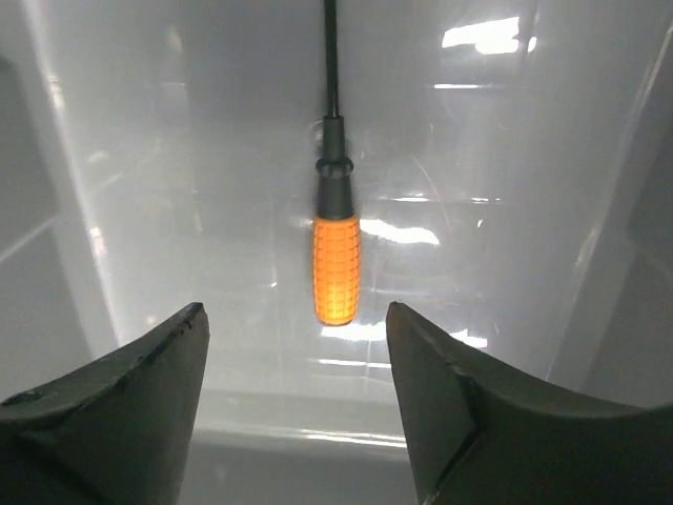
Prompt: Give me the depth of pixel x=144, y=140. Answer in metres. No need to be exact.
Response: I'd say 0.20 m.

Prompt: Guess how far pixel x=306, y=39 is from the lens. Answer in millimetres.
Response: Roughly 178 mm.

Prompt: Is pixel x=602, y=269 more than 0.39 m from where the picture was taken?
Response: no

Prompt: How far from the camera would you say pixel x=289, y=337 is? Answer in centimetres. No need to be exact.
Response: Somewhere near 25 cm.

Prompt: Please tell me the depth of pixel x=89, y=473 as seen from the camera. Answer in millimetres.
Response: The camera is 65 mm from pixel x=89, y=473.

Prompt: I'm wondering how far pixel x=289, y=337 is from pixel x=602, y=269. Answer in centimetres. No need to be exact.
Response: Around 16 cm.

